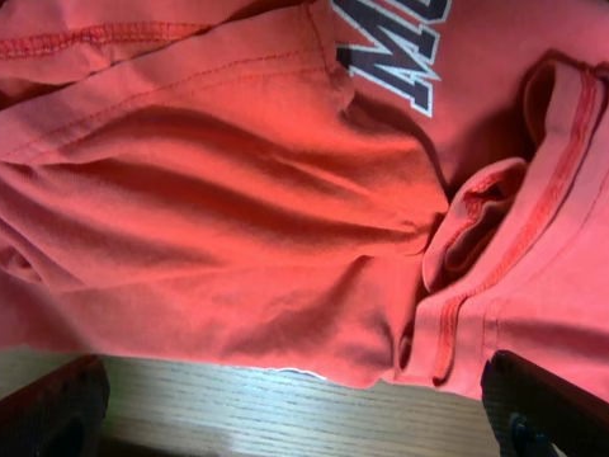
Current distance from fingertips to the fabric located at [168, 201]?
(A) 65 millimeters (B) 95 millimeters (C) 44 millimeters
(B)
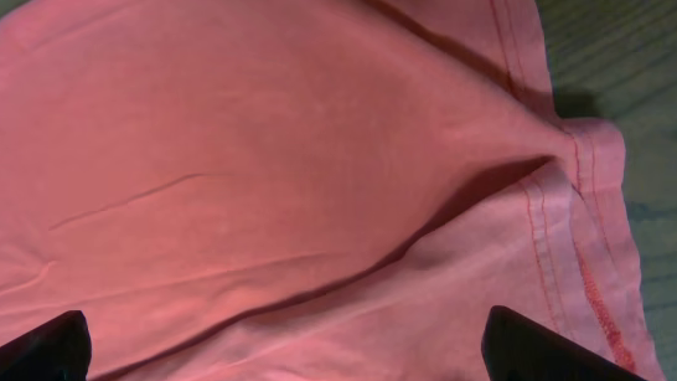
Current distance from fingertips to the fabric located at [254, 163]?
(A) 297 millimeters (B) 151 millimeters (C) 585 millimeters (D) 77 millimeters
(B)
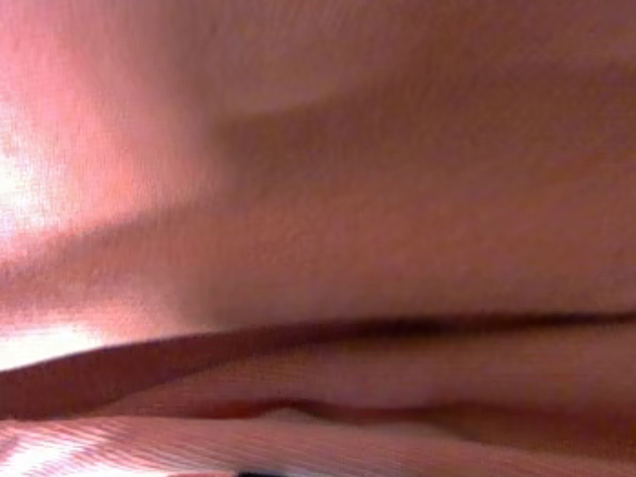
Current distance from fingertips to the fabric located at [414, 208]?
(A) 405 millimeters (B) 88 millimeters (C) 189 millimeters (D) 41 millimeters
(D)
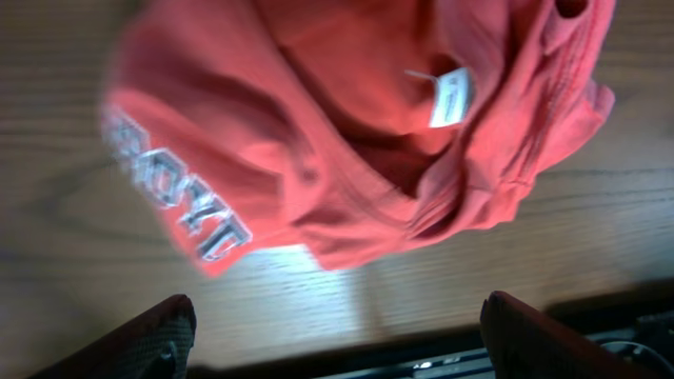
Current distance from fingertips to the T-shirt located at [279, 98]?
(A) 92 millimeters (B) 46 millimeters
(A)
